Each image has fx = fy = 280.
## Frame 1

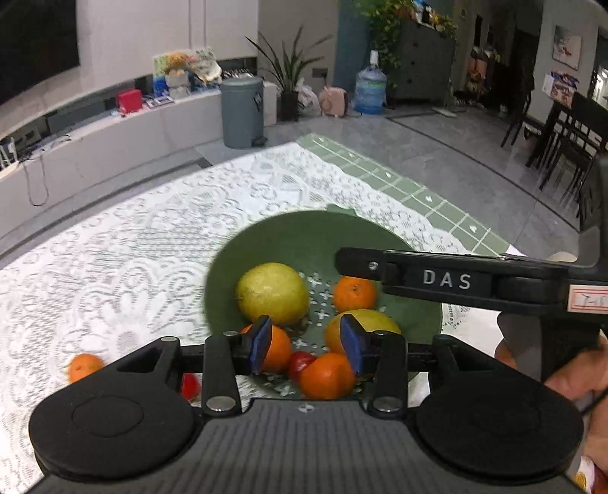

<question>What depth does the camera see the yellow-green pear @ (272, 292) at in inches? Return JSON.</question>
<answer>{"answer_in": 9.6}</answer>
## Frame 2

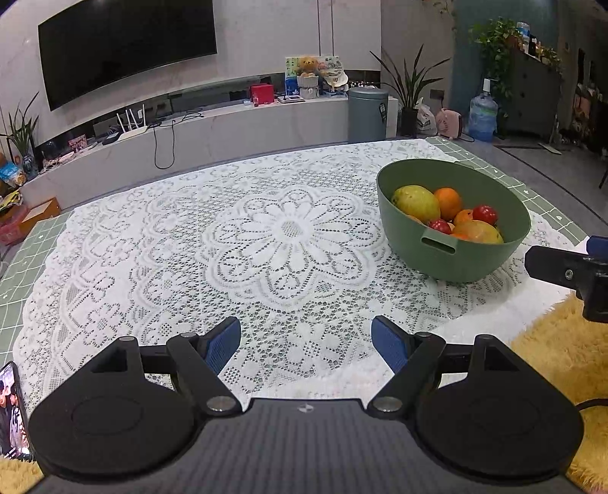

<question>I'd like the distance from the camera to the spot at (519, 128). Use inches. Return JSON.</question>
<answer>{"answer_in": 83.7}</answer>
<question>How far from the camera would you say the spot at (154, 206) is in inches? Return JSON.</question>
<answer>{"answer_in": 18.4}</answer>
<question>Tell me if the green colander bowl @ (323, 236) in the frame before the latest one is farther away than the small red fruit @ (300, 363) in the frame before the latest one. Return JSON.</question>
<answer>{"answer": true}</answer>
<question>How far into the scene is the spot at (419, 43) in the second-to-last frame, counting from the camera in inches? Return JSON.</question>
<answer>{"answer_in": 82.7}</answer>
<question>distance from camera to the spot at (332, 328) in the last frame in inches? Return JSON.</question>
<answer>{"answer_in": 10.3}</answer>
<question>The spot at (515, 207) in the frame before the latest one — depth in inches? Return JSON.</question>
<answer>{"answer_in": 53.4}</answer>
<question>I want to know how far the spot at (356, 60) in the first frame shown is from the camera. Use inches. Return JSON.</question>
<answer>{"answer_in": 85.1}</answer>
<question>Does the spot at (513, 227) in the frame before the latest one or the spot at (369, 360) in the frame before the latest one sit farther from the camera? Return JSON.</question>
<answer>{"answer": "spot at (513, 227) in the frame before the latest one"}</answer>
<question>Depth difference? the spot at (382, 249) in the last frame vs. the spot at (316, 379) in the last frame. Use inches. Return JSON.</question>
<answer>{"answer_in": 4.9}</answer>
